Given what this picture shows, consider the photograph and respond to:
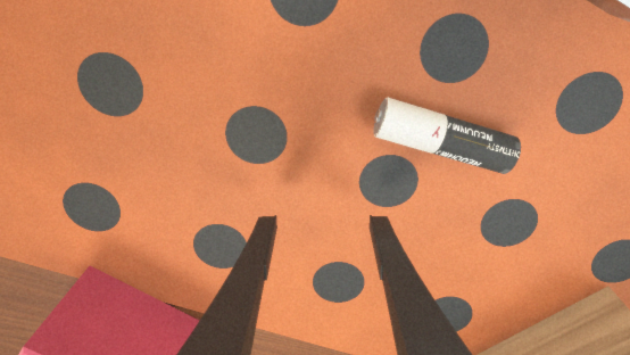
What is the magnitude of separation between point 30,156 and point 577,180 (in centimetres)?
21.4

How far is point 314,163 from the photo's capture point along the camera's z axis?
0.161 m

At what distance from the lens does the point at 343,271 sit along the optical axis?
18.4cm

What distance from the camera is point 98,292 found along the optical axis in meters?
0.178

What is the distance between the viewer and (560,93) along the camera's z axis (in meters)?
0.145

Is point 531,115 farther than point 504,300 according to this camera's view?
No

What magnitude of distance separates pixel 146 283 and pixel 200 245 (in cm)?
3.5

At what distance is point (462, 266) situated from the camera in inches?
7.12

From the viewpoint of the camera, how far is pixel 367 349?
205 mm

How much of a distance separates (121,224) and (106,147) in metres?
0.035

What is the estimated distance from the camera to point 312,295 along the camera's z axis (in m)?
0.191

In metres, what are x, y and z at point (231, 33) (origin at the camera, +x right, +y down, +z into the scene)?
(-0.028, -0.049, 0.140)

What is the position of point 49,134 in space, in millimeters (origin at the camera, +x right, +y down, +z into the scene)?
(-101, -16, 160)

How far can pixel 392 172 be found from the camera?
16.2 cm

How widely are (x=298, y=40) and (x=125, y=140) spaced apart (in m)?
0.076

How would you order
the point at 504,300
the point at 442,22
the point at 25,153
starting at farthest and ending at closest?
the point at 504,300 → the point at 25,153 → the point at 442,22
